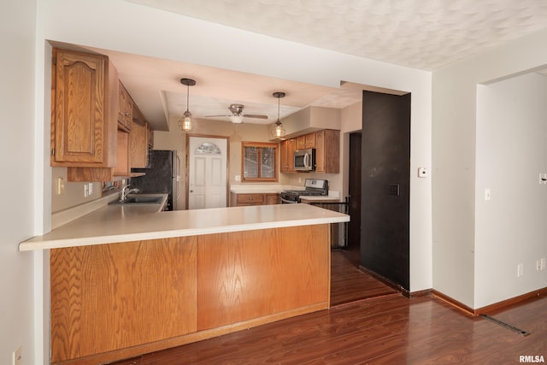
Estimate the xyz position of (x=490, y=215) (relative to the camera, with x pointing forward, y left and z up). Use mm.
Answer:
(2424, -2084, -321)

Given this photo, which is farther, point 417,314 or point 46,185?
point 417,314

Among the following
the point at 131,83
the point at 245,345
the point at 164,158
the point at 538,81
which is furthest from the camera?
the point at 164,158

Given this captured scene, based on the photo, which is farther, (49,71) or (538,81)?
(538,81)

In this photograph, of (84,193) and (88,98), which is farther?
(84,193)

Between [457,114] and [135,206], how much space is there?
3659mm

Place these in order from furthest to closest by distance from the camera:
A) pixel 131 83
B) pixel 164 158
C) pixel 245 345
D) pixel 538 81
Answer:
pixel 164 158 → pixel 538 81 → pixel 131 83 → pixel 245 345

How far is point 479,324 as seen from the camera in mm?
2207

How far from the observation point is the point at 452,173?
8.39ft

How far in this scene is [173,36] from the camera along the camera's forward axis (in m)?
1.83

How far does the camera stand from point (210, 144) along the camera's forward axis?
5648mm

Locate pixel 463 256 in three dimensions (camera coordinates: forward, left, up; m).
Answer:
(2.46, -1.86, -0.73)

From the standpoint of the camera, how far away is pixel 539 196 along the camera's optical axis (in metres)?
2.76

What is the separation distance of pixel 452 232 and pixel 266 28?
263 centimetres

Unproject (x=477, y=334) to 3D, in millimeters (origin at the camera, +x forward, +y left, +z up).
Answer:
(2061, -1667, -1244)

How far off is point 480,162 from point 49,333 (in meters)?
3.65

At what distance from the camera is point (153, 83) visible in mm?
2326

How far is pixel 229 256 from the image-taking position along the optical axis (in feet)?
6.83

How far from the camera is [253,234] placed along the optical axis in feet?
7.11

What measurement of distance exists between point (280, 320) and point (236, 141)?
14.1 feet

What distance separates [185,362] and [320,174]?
3.91 meters

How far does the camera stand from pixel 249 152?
6023mm

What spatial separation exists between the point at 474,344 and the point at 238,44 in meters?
2.98
